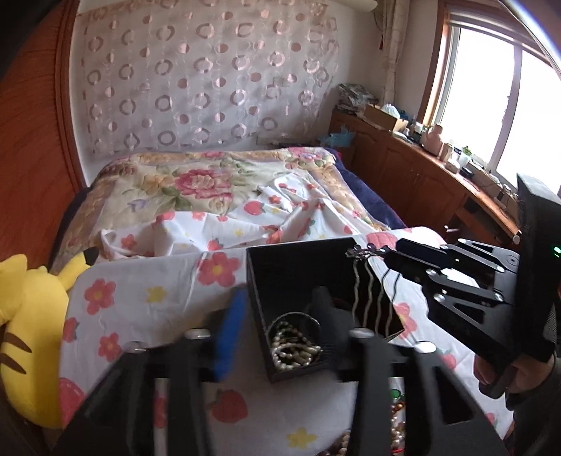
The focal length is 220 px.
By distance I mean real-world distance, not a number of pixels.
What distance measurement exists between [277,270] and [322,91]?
2.075m

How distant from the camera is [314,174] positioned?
1.097 meters

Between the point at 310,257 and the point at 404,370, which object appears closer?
the point at 404,370

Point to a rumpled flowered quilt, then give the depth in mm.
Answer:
(217, 189), 886 mm

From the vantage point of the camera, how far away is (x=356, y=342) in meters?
0.073

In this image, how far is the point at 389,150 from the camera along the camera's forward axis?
140.5 cm

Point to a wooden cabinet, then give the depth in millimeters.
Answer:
(414, 175), 1247 millimeters

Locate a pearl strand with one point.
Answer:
[296,345]

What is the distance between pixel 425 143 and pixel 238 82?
1.596 meters

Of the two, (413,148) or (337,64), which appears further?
(337,64)

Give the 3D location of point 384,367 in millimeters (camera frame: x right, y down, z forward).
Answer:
(35, 43, 56)

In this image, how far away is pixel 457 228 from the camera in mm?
1007

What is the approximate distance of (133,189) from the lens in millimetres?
776

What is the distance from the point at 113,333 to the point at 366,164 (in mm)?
1912

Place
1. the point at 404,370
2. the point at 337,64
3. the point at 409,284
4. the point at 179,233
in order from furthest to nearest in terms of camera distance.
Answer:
1. the point at 337,64
2. the point at 179,233
3. the point at 409,284
4. the point at 404,370

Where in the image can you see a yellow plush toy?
[31, 336]

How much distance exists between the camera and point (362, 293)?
0.228 m

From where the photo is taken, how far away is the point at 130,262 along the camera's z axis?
0.806 feet

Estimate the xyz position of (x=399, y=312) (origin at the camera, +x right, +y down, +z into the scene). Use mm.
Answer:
(161, 99, 246)

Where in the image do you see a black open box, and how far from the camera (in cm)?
[298, 259], 24.4 cm

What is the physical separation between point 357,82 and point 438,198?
150.8cm

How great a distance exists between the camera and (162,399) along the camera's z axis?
137 millimetres
